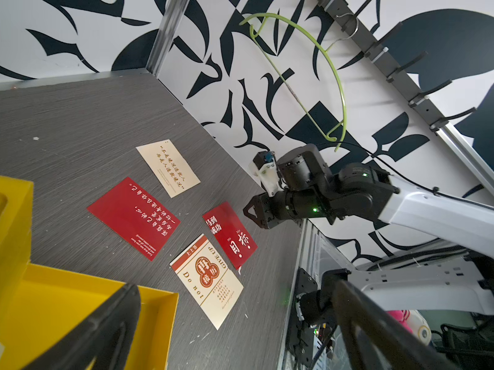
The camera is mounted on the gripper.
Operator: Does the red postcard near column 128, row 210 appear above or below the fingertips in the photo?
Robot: above
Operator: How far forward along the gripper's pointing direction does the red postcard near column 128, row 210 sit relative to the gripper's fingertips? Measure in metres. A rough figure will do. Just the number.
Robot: 0.27
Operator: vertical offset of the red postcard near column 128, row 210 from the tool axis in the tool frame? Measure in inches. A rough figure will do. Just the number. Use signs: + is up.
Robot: -6
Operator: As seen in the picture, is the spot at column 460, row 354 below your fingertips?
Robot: yes
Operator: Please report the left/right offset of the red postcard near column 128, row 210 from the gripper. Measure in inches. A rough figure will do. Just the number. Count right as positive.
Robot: -8
